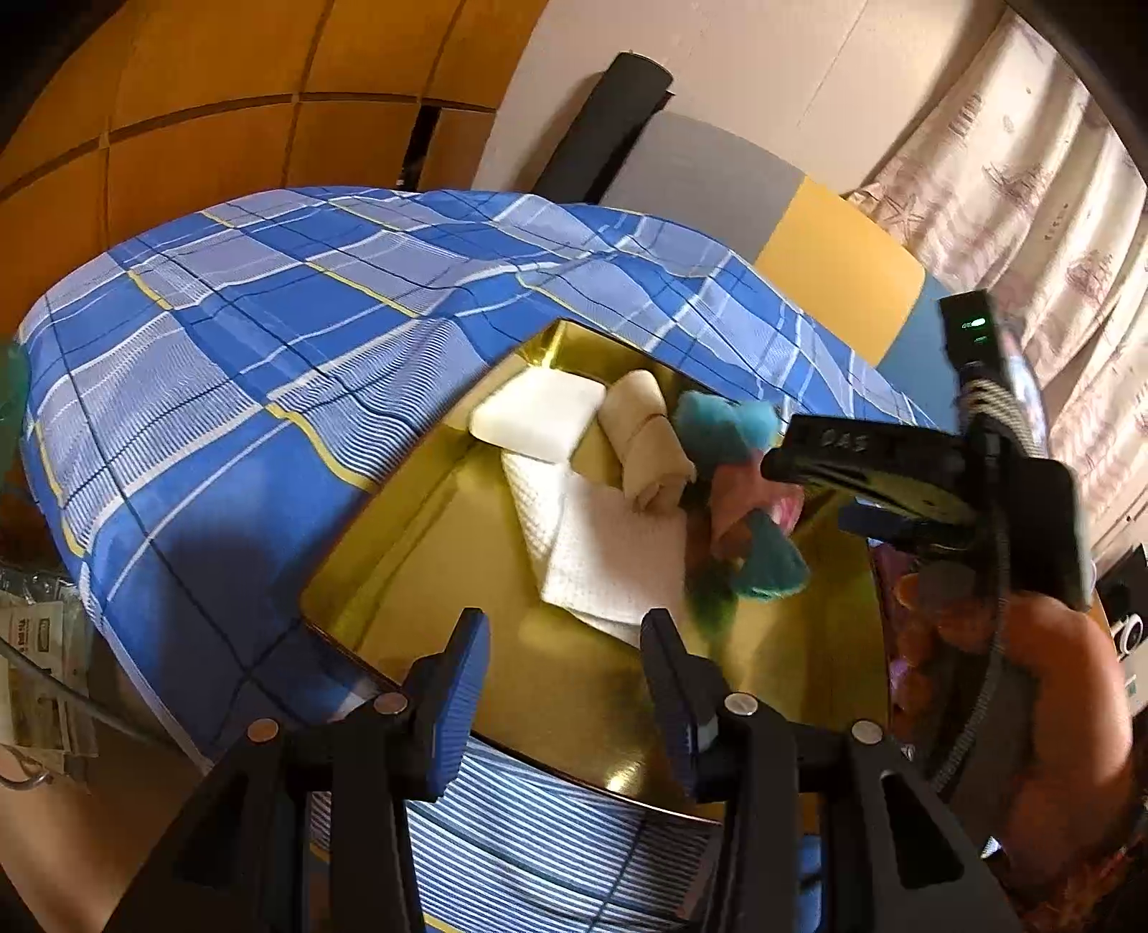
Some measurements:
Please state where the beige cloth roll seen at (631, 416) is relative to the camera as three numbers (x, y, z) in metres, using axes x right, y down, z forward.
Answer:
(0.043, -0.053, 0.270)
